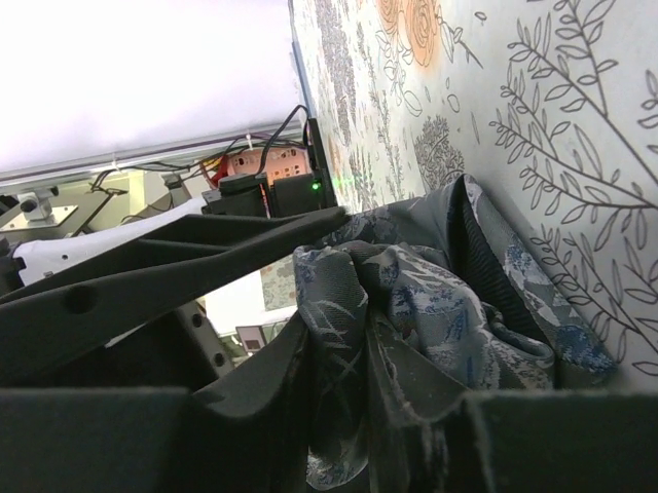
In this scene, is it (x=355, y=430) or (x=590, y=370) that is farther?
(x=355, y=430)

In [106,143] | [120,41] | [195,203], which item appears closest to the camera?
[195,203]

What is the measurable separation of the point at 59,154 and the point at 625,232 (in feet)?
3.106

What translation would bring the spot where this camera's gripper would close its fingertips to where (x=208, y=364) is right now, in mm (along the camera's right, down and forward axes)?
(-57, 31, 43)

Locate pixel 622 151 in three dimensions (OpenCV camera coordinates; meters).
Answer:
(0.045, -0.015, 0.066)

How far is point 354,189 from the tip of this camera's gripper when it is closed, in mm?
220

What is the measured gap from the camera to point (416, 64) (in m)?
0.151

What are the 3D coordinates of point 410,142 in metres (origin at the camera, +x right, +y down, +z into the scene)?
(0.033, -0.041, 0.176)

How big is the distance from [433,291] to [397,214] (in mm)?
46

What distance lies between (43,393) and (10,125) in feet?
2.969

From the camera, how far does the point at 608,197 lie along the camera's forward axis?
0.071 metres

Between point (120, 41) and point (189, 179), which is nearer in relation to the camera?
point (120, 41)

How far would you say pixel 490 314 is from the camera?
11.0 cm

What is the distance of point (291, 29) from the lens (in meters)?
0.692

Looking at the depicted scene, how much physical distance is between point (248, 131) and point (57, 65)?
1.052 feet

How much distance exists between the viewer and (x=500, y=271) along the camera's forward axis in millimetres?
106

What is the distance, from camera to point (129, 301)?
0.132 metres

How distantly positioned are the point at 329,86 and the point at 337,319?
32.0 cm

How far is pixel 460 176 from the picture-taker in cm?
12.3

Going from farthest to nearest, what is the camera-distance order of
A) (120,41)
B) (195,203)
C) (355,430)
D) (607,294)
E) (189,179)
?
1. (189,179)
2. (120,41)
3. (195,203)
4. (355,430)
5. (607,294)

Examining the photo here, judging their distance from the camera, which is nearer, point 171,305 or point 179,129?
point 171,305

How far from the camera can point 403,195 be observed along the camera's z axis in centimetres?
20.5

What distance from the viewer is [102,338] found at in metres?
0.131

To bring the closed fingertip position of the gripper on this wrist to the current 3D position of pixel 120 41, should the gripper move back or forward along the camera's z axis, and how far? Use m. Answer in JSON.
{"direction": "forward", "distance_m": 0.516}

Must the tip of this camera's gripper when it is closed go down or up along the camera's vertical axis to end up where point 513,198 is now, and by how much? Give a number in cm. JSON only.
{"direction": "up", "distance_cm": 3.1}

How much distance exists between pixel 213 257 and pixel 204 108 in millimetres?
740

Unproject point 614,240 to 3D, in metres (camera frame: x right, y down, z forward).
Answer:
(0.048, -0.001, 0.072)
